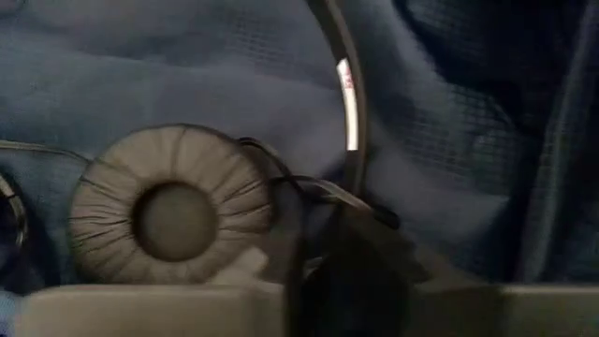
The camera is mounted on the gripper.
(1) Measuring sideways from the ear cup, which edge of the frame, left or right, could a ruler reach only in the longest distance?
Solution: right
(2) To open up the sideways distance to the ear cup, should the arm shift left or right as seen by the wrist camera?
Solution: right
